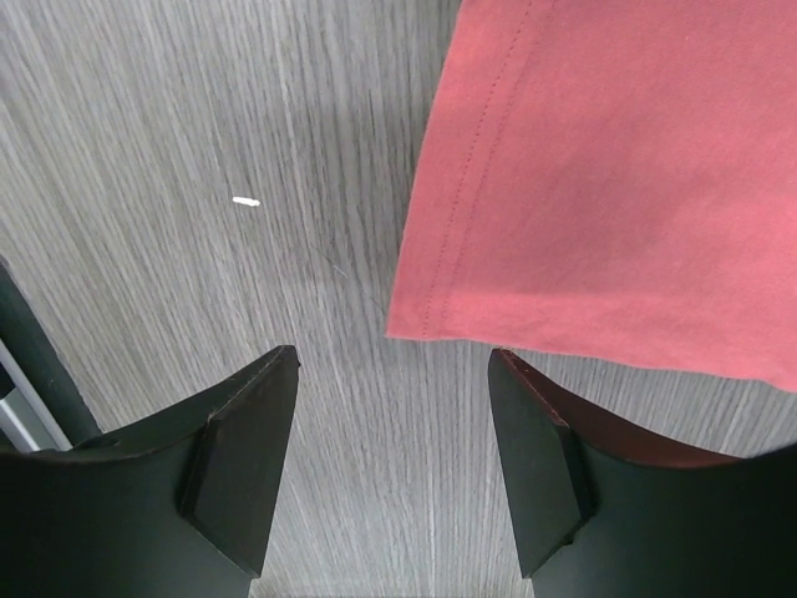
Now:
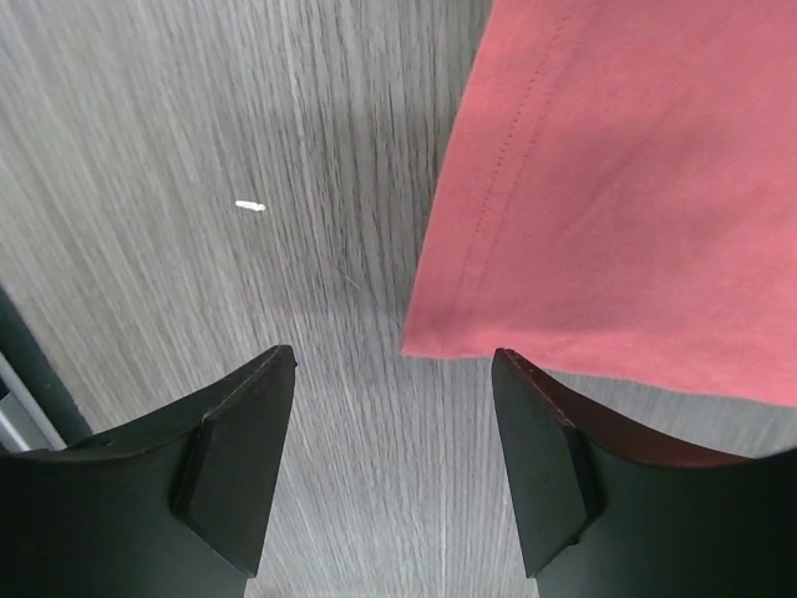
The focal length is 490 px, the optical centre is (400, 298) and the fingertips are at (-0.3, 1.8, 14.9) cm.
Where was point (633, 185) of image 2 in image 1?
[588, 176]
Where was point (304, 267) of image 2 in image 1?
[296, 257]
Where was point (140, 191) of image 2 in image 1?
[145, 190]
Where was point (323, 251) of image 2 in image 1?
[312, 242]
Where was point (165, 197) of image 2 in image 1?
[168, 195]
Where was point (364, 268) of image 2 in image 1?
[350, 257]
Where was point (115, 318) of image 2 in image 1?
[120, 310]
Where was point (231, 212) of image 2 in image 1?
[228, 208]
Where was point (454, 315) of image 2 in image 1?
[433, 299]
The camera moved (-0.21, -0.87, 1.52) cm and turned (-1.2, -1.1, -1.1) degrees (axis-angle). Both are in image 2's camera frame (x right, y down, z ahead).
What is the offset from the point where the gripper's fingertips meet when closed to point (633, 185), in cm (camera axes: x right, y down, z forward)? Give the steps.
In image 1: (588, 176)
Lens distortion: small
With the camera's turn undone = (588, 176) rotated by (1.2, 1.1, 1.1) degrees = (602, 168)
Shift in x = 602 − 633 = -31 px
Pixels from centre = 602 − 400 = 202 px
Depth = (focal length × move right − pixels from centre × move ahead) ÷ shift = (490 × (-0.21) − 202 × 1.52) ÷ (-31) = (-102.9 − 307.04) ÷ (-31) = -409.94 ÷ (-31) = 13.2 cm
Right of the camera = (x − centre x) × depth ÷ focal length = (633 − 400) × 13.2 ÷ 490 = 6.3 cm
Down from the camera = (y − centre y) × depth ÷ focal length = (185 − 298) × 13.2 ÷ 490 = -3.0 cm
Offset = (right, down, depth) − fingertips = (6.3, -3.0, 13.2) − (-0.3, 1.8, 14.9) = (6.6, -4.8, -1.7) cm
Between the fingers? no
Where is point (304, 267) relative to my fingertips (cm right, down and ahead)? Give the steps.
In image 1: (296, 257)
Lens distortion: small
With the camera's turn undone = (296, 257) rotated by (1.2, 1.1, 1.1) degrees = (306, 245)
Shift in y = 245 − 267 = -22 px
Pixels from centre = 245 − 298 = -53 px
Depth = (focal length × move down − pixels from centre × move ahead) ÷ shift = (490 × (-0.87) − (-53) × 1.52) ÷ (-22) = (-426.3 − (-80.56)) ÷ (-22) = -345.74 ÷ (-22) = 15.7 cm
Right of the camera = (x − centre x) × depth ÷ focal length = (304 − 400) × 15.7 ÷ 490 = -3.1 cm
Down from the camera = (y − centre y) × depth ÷ focal length = (267 − 298) × 15.7 ÷ 490 = -1.0 cm
Offset = (right, down, depth) − fingertips = (-3.1, -1.0, 15.7) − (-0.3, 1.8, 14.9) = (-2.8, -2.8, 0.8) cm
Between the fingers? no
